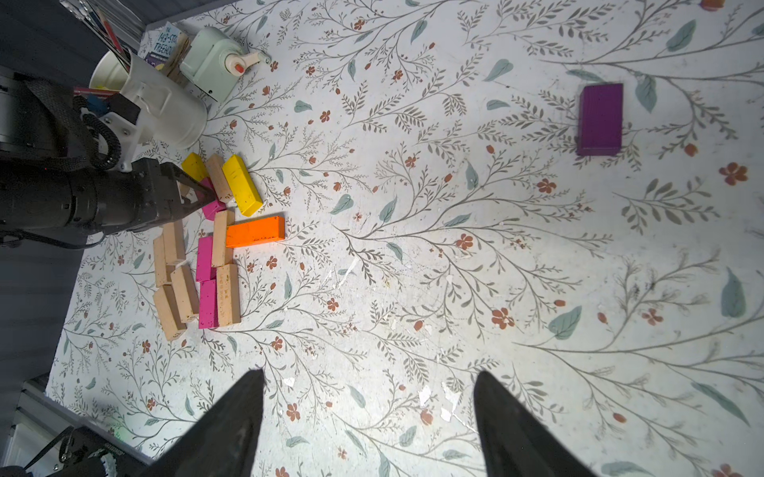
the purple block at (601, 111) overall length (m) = 0.063
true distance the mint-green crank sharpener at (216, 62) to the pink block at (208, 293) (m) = 0.319
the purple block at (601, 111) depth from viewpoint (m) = 0.243
